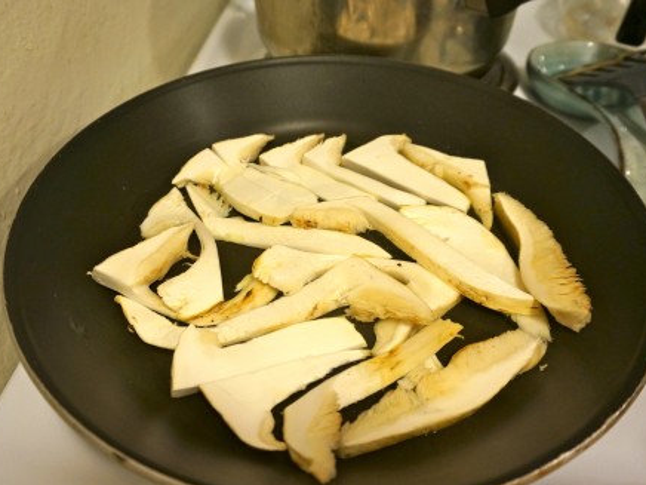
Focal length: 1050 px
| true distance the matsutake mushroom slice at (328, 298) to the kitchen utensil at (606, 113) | 20 centimetres. |
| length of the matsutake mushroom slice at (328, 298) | 9 centimetres. |
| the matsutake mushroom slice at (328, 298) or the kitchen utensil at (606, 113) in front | The matsutake mushroom slice. |
